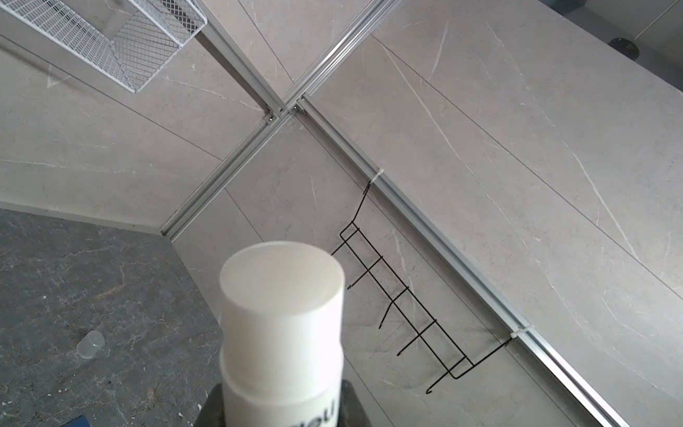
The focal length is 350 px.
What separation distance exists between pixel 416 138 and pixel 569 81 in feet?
0.95

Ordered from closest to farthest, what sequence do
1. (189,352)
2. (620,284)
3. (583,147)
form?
(189,352) < (620,284) < (583,147)

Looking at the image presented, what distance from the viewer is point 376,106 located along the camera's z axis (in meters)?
0.84

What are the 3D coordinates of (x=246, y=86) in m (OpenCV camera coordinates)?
(-0.209, -0.258, 0.730)

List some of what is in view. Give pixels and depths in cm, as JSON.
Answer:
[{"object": "glue stick", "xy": [281, 344], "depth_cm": 5.5}]

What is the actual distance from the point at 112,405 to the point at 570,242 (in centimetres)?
78.7

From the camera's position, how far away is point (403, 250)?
76.8 centimetres

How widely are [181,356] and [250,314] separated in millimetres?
650

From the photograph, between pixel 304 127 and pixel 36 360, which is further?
pixel 304 127

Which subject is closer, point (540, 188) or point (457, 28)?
point (540, 188)

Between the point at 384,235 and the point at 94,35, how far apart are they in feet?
2.01

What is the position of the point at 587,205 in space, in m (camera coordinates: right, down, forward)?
(0.432, -0.014, 0.718)

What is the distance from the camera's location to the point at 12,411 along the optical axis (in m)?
0.32

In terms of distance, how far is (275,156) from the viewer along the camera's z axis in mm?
867

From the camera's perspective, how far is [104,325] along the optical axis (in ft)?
1.61

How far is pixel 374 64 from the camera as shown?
85.4cm

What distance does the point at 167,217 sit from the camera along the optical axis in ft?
2.75

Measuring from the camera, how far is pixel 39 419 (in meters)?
0.34
